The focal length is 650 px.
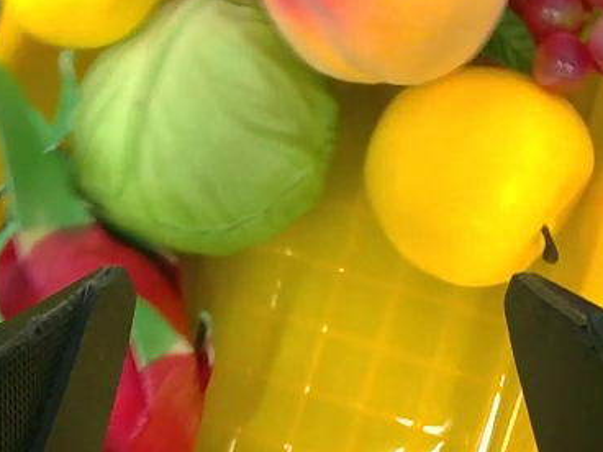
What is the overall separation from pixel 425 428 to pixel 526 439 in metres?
0.053

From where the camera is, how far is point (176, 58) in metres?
0.210

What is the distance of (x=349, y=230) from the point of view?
0.921 feet

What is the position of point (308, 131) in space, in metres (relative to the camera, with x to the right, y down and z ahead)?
(0.003, -0.032, 0.220)

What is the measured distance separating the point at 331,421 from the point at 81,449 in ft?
0.581

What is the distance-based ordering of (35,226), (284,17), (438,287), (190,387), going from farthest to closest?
(438,287) > (190,387) > (35,226) > (284,17)

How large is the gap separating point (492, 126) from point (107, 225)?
0.139m

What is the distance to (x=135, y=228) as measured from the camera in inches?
9.16

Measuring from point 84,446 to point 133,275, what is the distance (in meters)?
0.114

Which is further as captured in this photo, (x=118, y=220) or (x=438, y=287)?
(x=438, y=287)

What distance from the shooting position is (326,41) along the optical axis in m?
0.189

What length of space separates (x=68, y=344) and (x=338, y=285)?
177 millimetres

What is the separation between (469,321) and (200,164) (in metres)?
0.135

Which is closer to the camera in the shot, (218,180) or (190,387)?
(218,180)

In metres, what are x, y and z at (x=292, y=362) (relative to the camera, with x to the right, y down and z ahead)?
(-0.004, 0.060, 0.286)

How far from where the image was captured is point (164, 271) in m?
0.249

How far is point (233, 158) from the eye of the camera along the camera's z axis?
0.694ft

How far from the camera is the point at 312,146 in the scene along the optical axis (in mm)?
223

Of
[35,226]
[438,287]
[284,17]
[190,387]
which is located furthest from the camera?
[438,287]

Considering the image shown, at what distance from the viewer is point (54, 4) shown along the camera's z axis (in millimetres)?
201

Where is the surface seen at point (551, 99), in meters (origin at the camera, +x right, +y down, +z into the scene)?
(0.082, -0.042, 0.207)

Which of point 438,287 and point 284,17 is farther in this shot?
point 438,287

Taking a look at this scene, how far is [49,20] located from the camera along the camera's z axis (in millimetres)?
205
